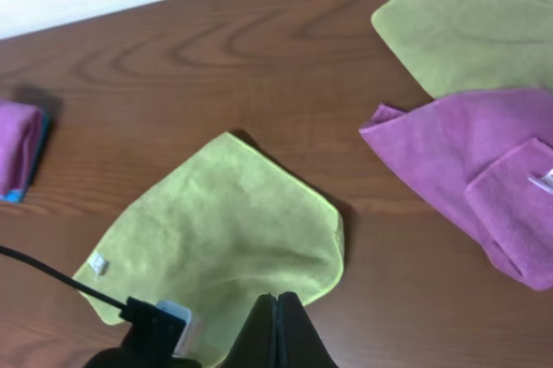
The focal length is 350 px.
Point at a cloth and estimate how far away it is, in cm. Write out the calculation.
Position in the image: (482, 143)
Endpoints: (490, 91), (490, 259)
Apparent size = 259 - 91 = 168 px
Actual size ≈ 16.1 cm
Distance from the camera = focal length × actual size / apparent size = 350 × 16.1 / 168 = 33.5 cm
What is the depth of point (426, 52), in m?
0.384
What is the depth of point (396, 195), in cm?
38.2
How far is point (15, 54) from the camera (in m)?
0.669
